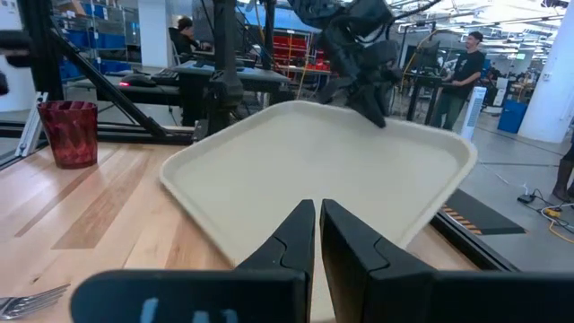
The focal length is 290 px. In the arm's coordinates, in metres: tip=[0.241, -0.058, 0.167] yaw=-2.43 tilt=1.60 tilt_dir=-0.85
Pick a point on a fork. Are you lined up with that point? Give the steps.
Fork: pixel (16, 306)
Going straight down, the gripper lands: below the image
Gap right in the image ≈ -0.237 m
Gap up in the image ≈ 0.105 m
Image right, in the arm's axes = (cos(yaw), sin(yaw)) = (cos(-2.43), sin(-2.43)) = (-0.757, -0.653)
Image up, in the arm's axes = (-sin(yaw), cos(yaw)) = (0.653, -0.757)
Move = gap right * image right + gap up * image up = -0.237 * (-0.757, -0.653) + 0.105 * (0.653, -0.757) = (0.248, 0.075) m
New position = tip + move = (0.241, -0.058) + (0.248, 0.075) = (0.489, 0.017) m
Length of the move = sqrt(0.248^2 + 0.075^2) = 0.259 m
Lined up (within 0.02 m)? 0.259 >= 0.02, so no
